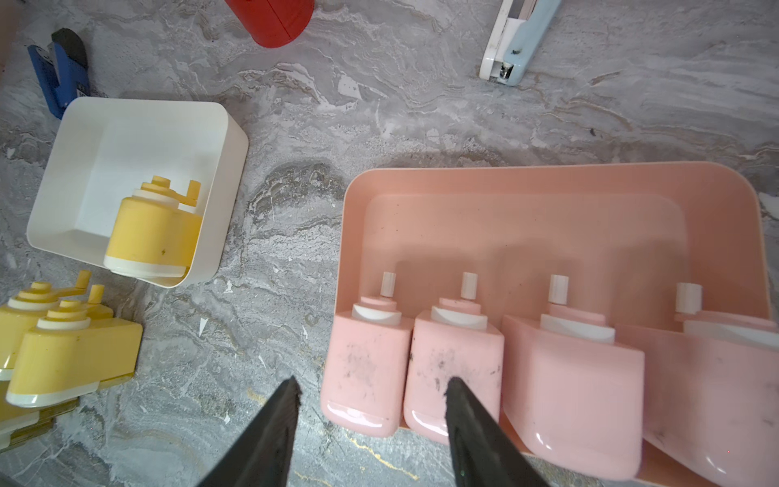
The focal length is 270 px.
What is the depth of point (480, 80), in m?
0.263
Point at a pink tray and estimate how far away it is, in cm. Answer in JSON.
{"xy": [637, 229], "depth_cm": 21.2}
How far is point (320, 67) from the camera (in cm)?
31.2
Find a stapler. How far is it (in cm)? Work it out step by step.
Position in the image: (526, 17)
Edge pixels: (494, 25), (537, 47)
Size in the image = sqrt((537 - 494)^2 + (47 - 25)^2) = 48 px
Physical size: about 4.1 cm
Distance = focal length * physical size / size in the image = 270 * 4.1 / 48 = 23.1 cm
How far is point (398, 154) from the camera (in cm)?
27.3
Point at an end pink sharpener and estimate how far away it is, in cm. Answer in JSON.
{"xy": [572, 376], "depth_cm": 14.2}
